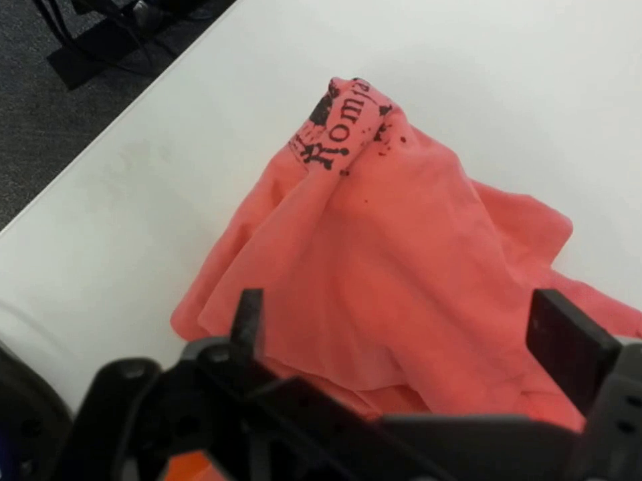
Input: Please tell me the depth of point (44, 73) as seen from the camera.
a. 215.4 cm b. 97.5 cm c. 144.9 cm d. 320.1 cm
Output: b.
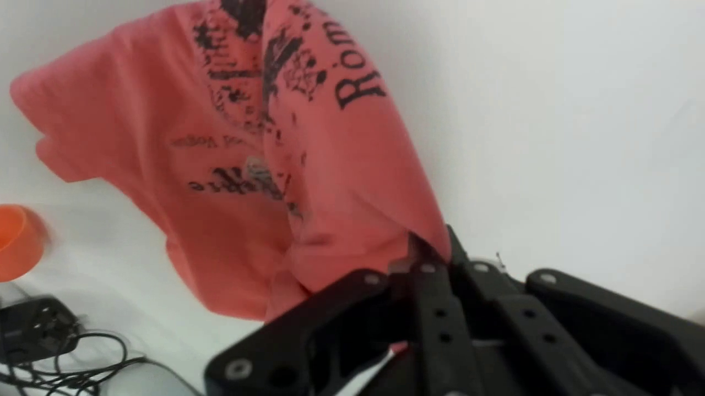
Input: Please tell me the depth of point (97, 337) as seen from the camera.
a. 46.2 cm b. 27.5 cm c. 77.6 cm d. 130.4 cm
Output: a.
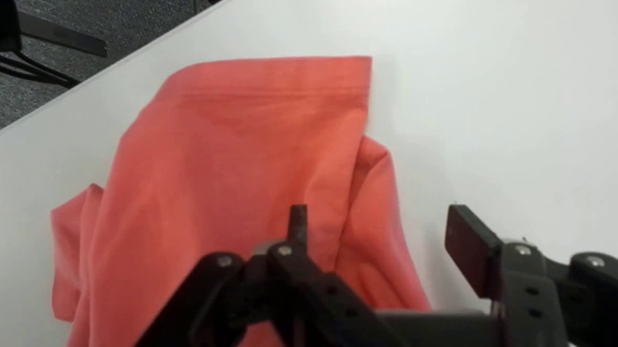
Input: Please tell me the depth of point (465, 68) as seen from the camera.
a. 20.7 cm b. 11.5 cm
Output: a.
